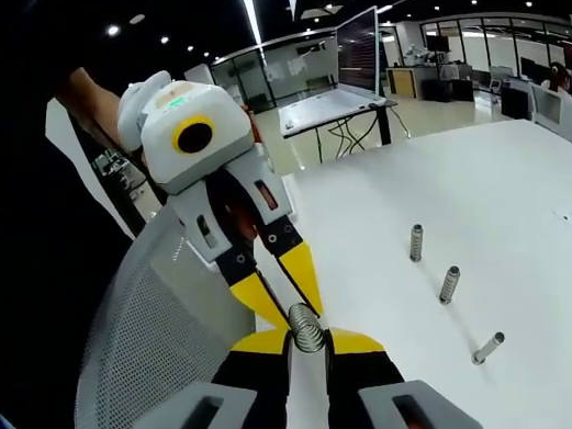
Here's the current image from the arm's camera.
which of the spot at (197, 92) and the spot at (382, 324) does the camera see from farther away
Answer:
When the spot at (197, 92) and the spot at (382, 324) are compared by camera distance, the farther is the spot at (382, 324).
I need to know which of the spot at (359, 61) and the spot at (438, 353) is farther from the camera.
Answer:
Of the two, the spot at (359, 61) and the spot at (438, 353), the farther is the spot at (359, 61).
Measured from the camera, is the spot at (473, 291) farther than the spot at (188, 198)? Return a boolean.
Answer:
true
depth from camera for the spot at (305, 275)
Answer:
The camera's distance to the spot at (305, 275) comes out to 5.6 inches.
